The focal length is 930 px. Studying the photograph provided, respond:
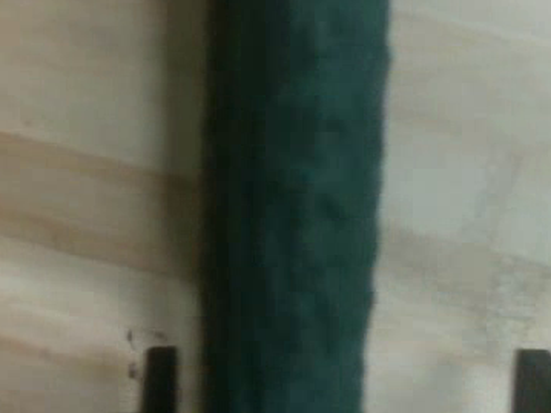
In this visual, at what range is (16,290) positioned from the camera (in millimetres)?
217

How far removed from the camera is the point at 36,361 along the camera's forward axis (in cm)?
21.8

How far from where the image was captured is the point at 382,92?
208 millimetres

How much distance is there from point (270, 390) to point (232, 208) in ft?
0.134

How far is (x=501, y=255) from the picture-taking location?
0.734 feet

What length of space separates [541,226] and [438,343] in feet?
0.118

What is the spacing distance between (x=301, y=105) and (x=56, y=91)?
0.197 feet

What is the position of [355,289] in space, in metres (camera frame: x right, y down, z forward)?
(0.017, 0.018, 0.206)

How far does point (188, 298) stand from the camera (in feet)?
0.721

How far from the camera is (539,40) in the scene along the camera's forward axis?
0.221 m

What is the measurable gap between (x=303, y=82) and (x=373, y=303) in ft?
0.190

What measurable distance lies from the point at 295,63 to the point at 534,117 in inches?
2.43

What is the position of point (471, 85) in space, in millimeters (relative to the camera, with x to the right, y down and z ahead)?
(45, -28, 221)

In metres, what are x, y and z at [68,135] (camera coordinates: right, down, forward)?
(-0.049, -0.017, 0.216)

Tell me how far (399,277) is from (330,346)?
0.095 ft

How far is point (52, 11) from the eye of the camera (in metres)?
0.215

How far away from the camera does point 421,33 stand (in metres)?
0.220

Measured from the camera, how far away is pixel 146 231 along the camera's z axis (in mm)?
218
